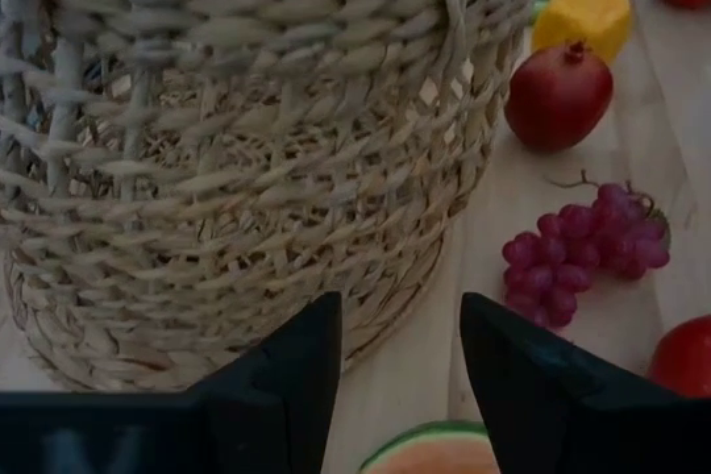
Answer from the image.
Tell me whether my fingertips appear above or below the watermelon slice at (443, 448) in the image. Above.
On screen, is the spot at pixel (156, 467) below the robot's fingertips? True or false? True.
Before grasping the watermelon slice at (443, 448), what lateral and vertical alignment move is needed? Right: 0.028 metres, down: 0.120 metres.
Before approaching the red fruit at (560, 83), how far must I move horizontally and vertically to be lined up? Right: 0.135 metres, up: 0.058 metres.
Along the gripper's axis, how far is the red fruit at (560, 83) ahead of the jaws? 0.250 metres.
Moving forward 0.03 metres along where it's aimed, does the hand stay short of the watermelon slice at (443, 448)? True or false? True.
